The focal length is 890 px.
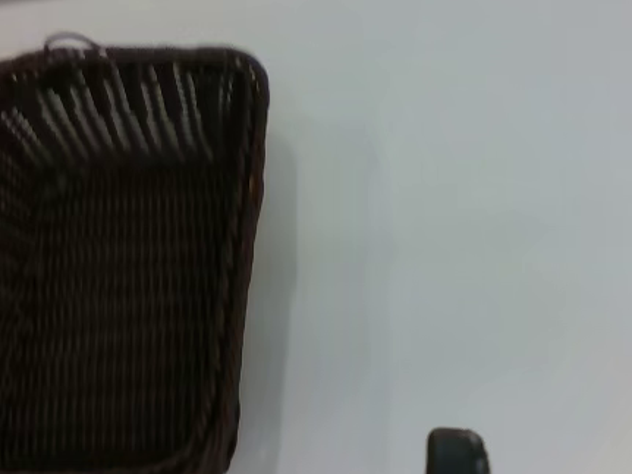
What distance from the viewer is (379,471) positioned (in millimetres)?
494

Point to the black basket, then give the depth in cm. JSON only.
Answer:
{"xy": [76, 267], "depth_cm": 58.4}

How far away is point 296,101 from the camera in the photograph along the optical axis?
2.116 ft

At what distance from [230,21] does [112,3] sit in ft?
0.33

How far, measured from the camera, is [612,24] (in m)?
0.66

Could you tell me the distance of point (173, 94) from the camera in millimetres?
589

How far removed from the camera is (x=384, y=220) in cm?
58.3

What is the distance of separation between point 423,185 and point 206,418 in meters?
0.24

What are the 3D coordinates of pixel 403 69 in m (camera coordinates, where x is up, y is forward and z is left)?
(0.122, 0.652, -0.064)

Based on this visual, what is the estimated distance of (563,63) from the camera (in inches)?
25.16

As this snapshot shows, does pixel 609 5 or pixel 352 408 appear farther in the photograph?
pixel 609 5

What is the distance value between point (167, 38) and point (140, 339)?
25.6cm

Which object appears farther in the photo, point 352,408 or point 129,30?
point 129,30

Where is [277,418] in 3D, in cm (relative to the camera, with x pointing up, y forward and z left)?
(-10.6, 51.9, 2.2)

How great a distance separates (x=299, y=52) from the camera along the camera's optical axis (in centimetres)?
67.1

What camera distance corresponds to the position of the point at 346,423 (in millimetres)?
512

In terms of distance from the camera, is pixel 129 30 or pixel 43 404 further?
pixel 129 30
